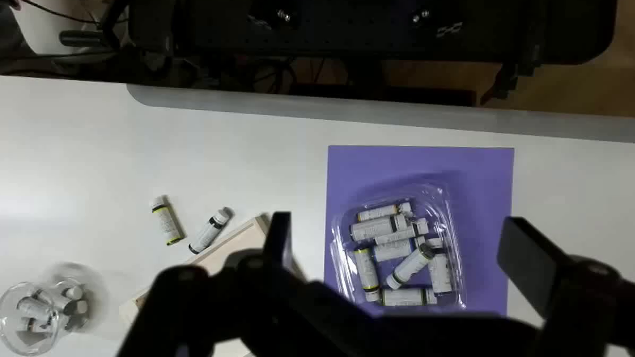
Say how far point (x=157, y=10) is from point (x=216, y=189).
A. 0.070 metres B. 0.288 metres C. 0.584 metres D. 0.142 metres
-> B
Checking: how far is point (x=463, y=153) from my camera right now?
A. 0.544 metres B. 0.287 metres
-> A
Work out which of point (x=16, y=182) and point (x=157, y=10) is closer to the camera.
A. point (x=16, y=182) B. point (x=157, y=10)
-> B
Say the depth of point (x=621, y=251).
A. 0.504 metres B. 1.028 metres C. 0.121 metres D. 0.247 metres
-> A
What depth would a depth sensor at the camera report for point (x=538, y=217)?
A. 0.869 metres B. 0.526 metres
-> B
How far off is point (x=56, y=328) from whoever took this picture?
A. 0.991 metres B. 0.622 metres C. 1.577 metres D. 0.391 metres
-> B
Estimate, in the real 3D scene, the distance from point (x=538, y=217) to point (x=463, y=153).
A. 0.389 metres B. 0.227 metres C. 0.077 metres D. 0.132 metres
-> D
